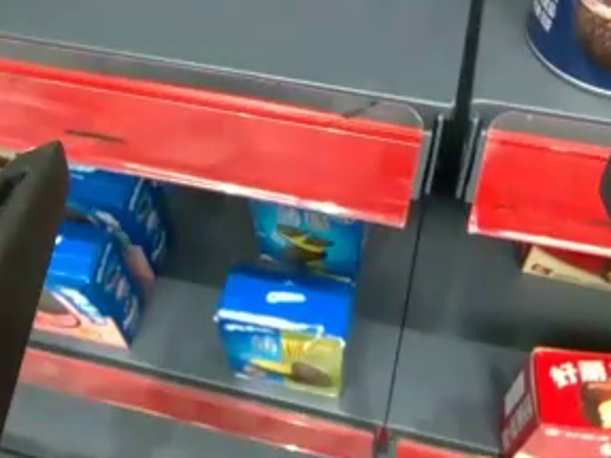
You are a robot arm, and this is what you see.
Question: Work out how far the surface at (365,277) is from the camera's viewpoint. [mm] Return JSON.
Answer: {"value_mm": 670}

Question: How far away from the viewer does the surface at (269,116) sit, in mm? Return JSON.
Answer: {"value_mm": 266}

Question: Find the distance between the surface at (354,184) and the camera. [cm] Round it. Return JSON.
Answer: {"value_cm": 27}

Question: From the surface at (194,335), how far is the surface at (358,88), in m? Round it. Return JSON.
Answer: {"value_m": 0.41}

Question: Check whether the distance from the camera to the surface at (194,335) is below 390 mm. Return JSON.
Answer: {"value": false}

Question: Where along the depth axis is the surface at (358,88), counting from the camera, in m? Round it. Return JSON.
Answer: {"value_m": 0.26}

